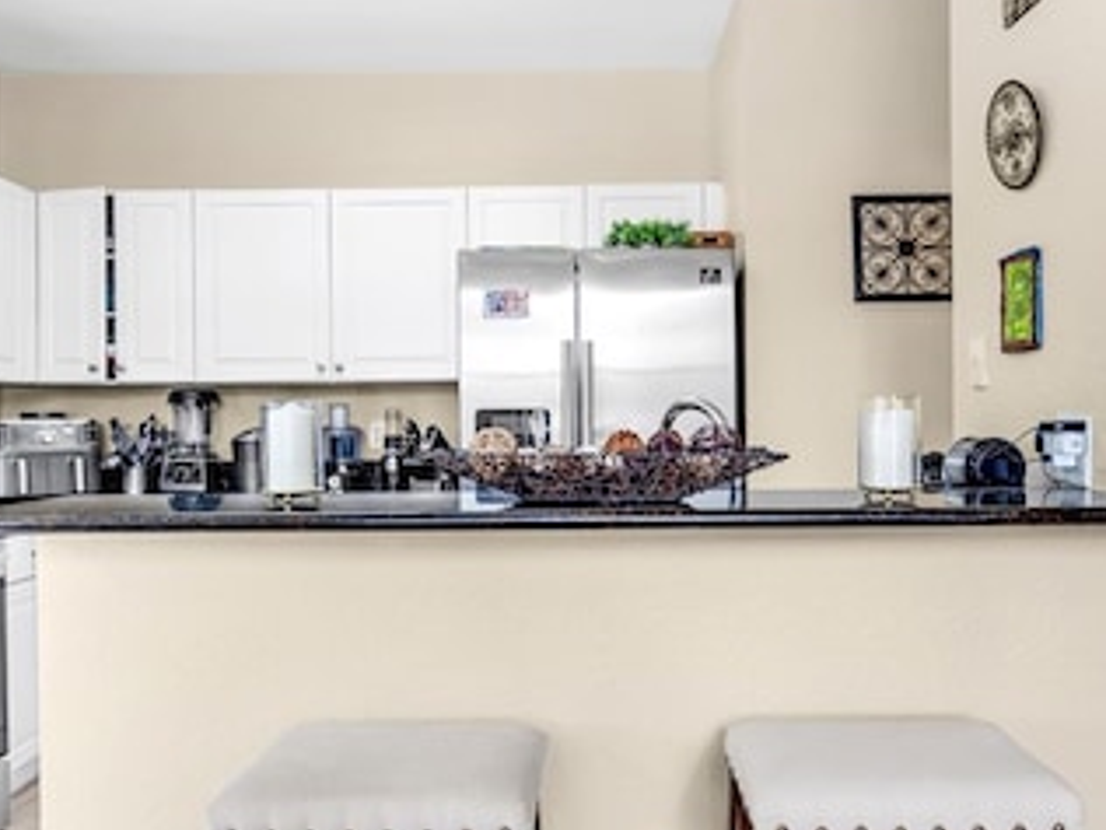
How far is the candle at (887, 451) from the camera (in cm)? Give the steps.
Endpoints: (887, 395), (887, 496)
Physical size ≈ 16.9 cm
Size in pixels = 496 - 395 = 101 px
Focal length ≈ 1160 px
Distance from the camera = focal length × physical size / size in pixels = 1160 × 16.9 / 101 = 194.1 cm
